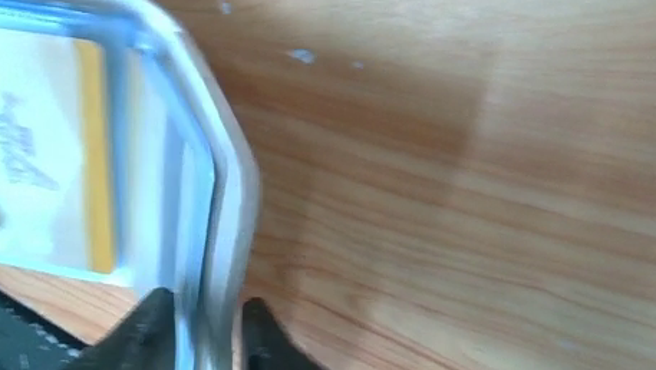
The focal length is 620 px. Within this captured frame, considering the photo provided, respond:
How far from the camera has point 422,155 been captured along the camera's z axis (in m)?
0.15

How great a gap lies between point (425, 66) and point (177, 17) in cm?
7.4

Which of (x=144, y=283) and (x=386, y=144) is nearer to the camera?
(x=386, y=144)

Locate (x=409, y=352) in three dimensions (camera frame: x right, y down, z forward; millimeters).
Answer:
(21, 44, 165)

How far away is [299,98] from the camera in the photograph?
160mm

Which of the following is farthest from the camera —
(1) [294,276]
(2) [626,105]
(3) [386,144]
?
(1) [294,276]

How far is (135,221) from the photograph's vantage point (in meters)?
0.17

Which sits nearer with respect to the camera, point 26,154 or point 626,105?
point 626,105

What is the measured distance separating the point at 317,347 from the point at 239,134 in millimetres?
76

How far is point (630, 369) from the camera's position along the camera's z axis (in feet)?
0.46

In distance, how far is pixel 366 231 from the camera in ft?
0.53

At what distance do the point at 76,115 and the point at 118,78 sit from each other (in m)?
0.02

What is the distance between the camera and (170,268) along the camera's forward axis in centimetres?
15.9

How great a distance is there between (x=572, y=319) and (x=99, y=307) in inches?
6.82

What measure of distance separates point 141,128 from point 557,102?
96 millimetres

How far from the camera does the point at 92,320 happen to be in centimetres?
24.1

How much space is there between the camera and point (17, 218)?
18.3 centimetres

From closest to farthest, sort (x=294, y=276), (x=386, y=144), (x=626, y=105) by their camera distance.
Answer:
(x=626, y=105) < (x=386, y=144) < (x=294, y=276)

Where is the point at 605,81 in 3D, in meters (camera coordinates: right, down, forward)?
(0.051, -0.019, 0.126)

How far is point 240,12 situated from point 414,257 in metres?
0.08

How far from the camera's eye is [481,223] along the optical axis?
14.6cm

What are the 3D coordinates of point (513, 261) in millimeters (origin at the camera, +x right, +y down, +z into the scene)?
(40, 17, 144)

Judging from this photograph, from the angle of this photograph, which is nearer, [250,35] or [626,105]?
[626,105]
